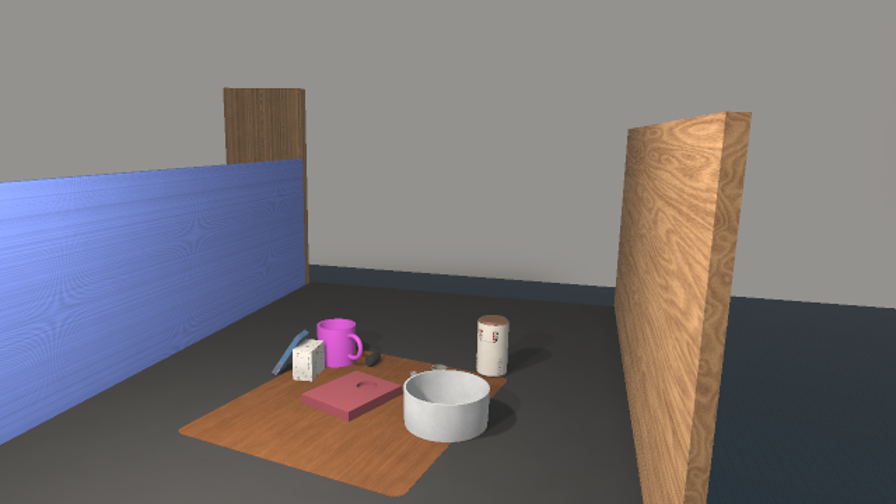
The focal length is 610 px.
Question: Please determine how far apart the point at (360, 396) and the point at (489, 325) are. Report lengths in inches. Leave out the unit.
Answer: 12.1

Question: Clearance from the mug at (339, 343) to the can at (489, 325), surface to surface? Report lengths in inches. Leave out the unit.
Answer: 9.8

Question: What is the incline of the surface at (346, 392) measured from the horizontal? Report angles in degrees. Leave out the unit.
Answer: 0

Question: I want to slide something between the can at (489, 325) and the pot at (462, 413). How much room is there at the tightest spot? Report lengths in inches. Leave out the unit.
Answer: 5.7

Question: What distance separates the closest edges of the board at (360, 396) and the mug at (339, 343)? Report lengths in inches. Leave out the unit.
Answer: 2.1

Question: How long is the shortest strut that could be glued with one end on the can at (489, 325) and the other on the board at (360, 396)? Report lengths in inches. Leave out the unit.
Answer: 7.6

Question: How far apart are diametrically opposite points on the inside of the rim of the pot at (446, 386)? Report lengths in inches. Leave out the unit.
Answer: 5.8

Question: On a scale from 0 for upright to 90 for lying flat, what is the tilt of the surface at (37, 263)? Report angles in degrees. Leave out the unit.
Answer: 0

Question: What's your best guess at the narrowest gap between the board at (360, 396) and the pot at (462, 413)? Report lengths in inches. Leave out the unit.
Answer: 2.4

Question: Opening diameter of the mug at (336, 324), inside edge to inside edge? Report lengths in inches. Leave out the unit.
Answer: 2.9

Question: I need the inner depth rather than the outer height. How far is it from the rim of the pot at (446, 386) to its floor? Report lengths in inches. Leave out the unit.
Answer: 2.5

